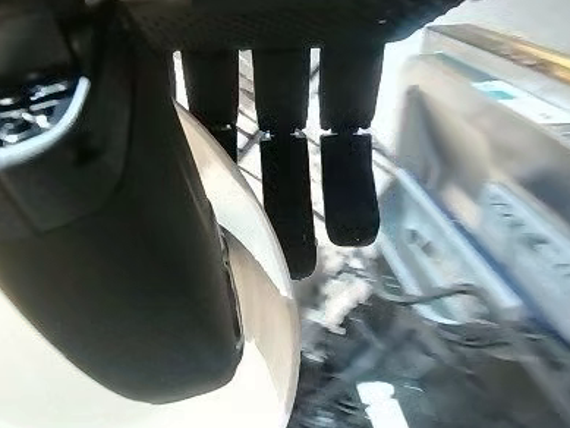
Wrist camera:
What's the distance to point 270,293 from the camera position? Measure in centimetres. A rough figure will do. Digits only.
13
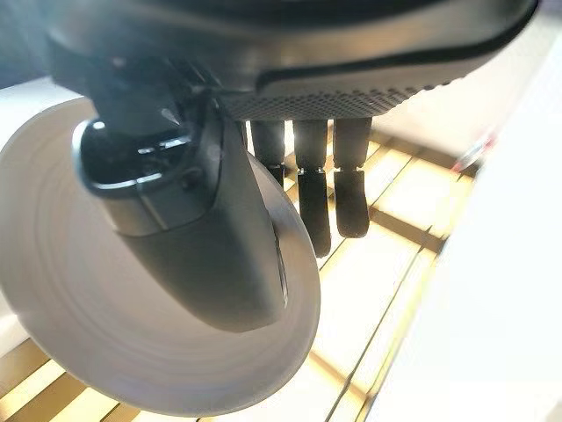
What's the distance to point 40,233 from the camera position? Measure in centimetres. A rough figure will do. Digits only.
14
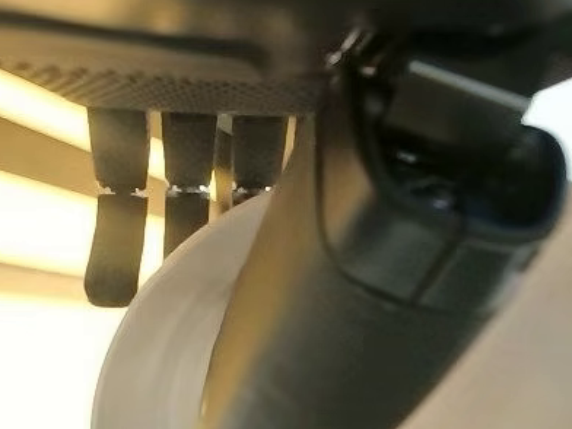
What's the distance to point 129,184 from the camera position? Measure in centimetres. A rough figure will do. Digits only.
14
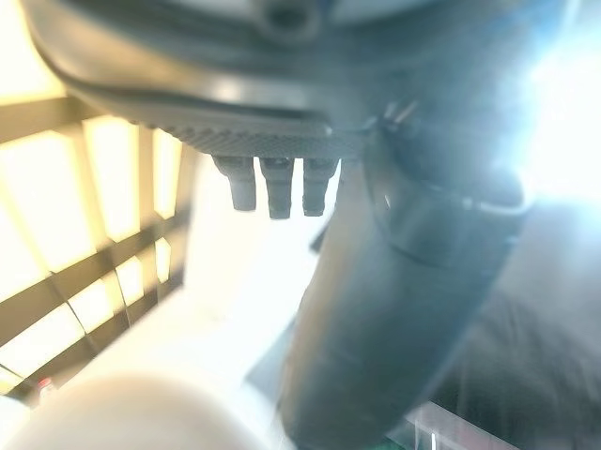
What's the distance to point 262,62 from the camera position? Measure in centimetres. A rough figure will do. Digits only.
5
